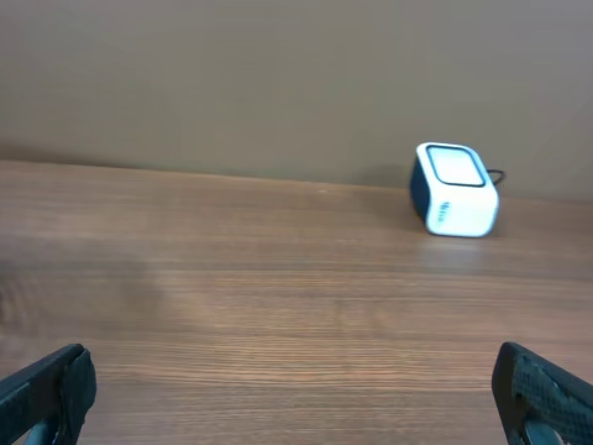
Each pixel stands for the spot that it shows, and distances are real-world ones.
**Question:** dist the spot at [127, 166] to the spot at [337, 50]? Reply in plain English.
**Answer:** It comes to 35.6 centimeters.

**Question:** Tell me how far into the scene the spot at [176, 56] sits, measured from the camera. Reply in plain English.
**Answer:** I'd say 54.3 centimeters.

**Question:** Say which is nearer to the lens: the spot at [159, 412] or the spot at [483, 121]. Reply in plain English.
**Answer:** The spot at [159, 412] is closer.

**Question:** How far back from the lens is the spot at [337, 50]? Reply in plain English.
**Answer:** 55.5 centimeters.

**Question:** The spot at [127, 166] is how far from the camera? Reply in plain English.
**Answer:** I'd say 61.4 centimeters.

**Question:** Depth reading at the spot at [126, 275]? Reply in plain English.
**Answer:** I'd say 38.9 centimeters.

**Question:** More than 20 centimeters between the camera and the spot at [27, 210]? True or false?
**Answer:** True

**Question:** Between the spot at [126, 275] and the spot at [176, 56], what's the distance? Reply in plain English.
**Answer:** Around 31.7 centimeters.

